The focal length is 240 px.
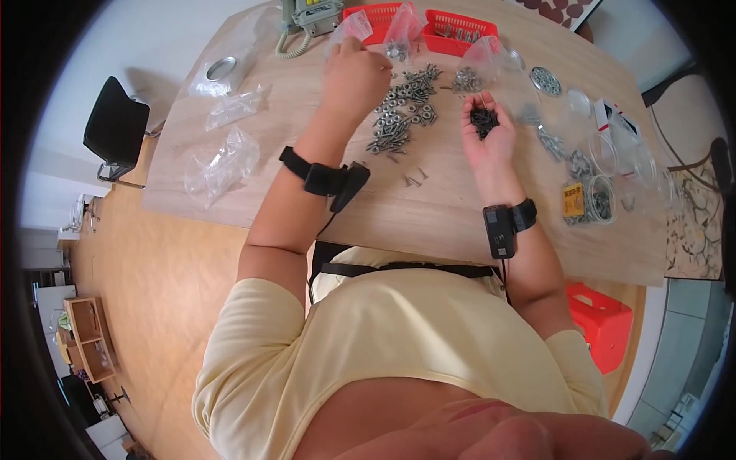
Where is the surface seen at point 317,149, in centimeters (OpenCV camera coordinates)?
(-7.2, -10.1, 23.8)

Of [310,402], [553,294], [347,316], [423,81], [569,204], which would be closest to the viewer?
[310,402]

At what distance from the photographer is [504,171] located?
0.272 metres

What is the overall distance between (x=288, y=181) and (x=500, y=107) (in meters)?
0.310

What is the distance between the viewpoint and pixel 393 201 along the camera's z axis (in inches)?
14.42

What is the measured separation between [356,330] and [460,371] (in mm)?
102

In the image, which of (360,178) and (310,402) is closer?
(310,402)

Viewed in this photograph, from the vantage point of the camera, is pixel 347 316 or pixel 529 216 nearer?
pixel 347 316

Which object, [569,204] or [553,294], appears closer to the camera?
[553,294]

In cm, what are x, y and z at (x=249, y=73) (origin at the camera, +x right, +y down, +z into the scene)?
(-33.0, -41.7, 39.7)

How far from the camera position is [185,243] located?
1213mm

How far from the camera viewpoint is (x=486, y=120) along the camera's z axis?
28.5 cm

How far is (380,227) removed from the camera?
0.372 m

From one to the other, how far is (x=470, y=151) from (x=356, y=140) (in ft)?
0.618

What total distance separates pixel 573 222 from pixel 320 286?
0.521m

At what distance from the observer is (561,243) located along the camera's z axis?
13.87 inches

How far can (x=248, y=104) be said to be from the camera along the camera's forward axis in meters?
0.361

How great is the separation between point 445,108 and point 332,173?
0.823 feet

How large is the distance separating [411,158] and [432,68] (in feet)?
0.690

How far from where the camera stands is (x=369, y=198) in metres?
0.368

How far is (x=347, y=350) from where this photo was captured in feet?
0.606

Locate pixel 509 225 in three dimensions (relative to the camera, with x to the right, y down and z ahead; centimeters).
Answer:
(16.1, -2.1, 26.6)

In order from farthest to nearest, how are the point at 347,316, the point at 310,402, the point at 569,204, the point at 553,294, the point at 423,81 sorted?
the point at 423,81
the point at 569,204
the point at 553,294
the point at 347,316
the point at 310,402
